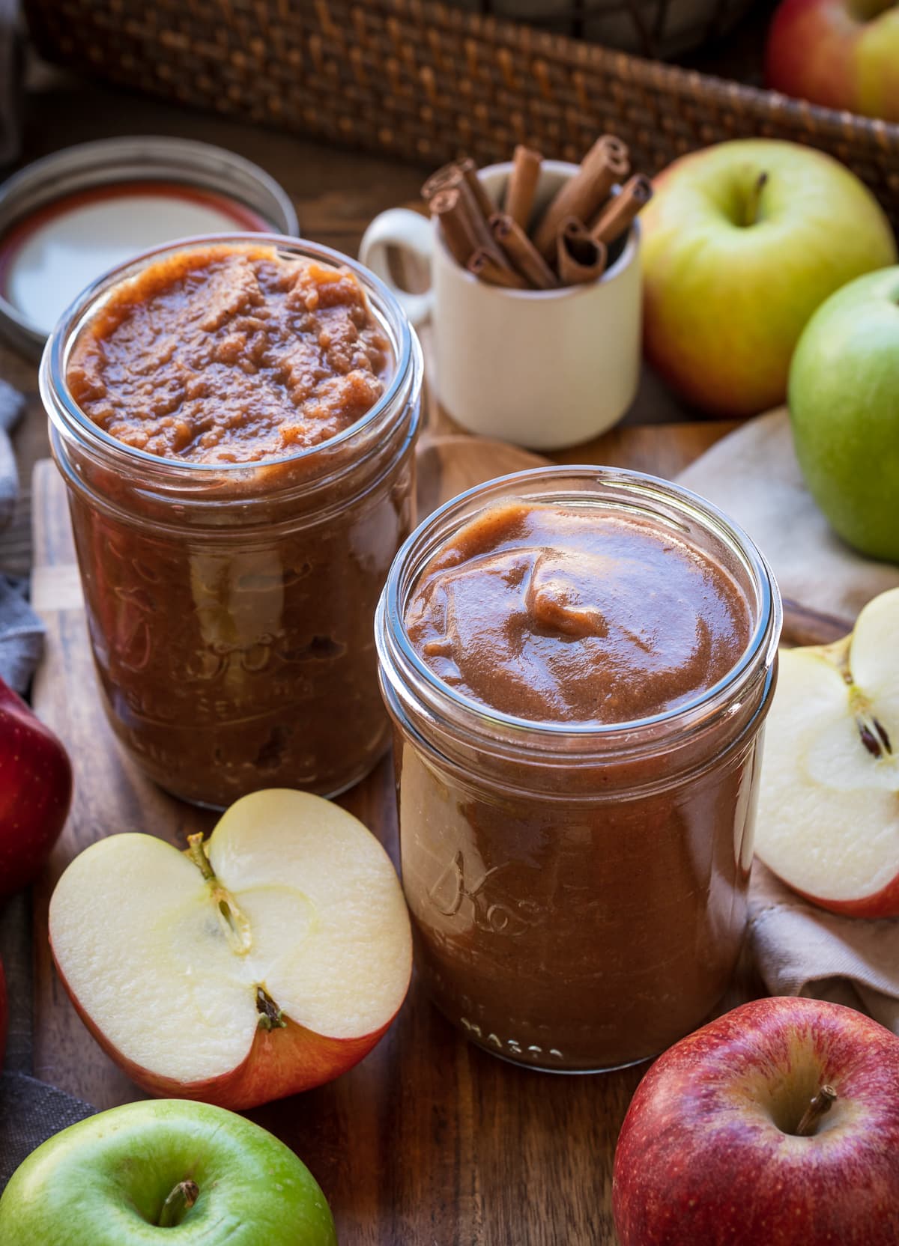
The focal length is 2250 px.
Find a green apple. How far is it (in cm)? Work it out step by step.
Position in the image: (750, 266)
Edge pixels: (679, 390), (814, 151)
Size in pixels = √((814 − 679)² + (390 − 151)²) = 274 px
Actual size ≈ 7.6 cm
Distance = focal length × actual size ÷ size in pixels = 2250 × 7.6 ÷ 274 = 62.4 cm
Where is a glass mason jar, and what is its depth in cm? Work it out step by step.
Position in the image: (580, 816)
Edge pixels: (565, 1071), (595, 467)
Size in pixels = √((595 − 565)² + (1071 − 467)²) = 605 px
Actual size ≈ 12.7 cm
Distance = focal length × actual size ÷ size in pixels = 2250 × 12.7 ÷ 605 = 47.2 cm
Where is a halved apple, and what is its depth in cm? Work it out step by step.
Position in the image: (237, 949)
Edge pixels: (60, 975), (409, 930)
Size in pixels = √((409 − 60)² + (975 − 930)²) = 352 px
Actual size ≈ 7.8 cm
Distance = focal length × actual size ÷ size in pixels = 2250 × 7.8 ÷ 352 = 49.9 cm
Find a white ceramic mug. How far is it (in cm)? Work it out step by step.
Position in the image: (521, 333)
Edge pixels: (374, 221), (624, 412)
Size in pixels = √((624 − 374)² + (412 − 221)²) = 315 px
Actual size ≈ 8.6 cm
Distance = focal length × actual size ÷ size in pixels = 2250 × 8.6 ÷ 315 = 61.4 cm
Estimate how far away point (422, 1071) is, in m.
0.506
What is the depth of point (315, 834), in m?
0.510
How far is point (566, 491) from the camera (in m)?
0.502
